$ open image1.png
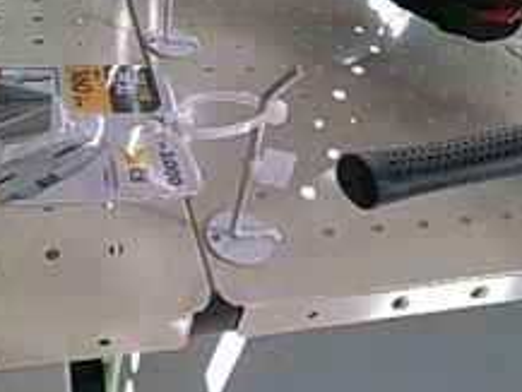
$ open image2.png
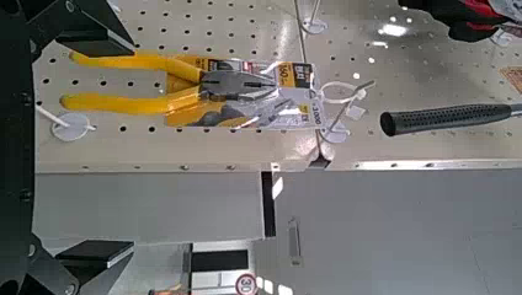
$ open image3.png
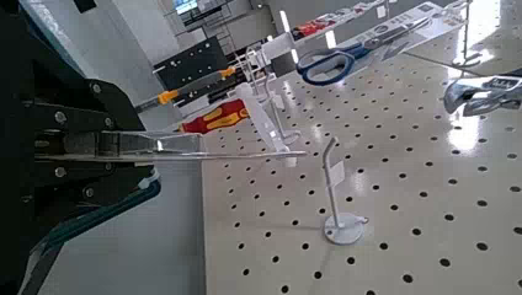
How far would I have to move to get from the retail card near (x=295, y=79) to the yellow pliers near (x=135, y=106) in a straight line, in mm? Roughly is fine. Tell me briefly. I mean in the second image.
137 mm or so.
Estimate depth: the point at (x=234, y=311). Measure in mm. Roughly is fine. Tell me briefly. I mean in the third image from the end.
Somewhere near 237 mm.
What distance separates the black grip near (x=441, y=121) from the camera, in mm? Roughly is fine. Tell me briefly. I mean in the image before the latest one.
Depth: 253 mm.
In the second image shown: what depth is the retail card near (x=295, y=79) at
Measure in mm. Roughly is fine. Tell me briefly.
It's 244 mm away.
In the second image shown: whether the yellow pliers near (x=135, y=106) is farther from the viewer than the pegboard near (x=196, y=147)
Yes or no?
No.
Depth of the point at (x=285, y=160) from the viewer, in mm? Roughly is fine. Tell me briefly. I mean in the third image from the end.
About 208 mm.
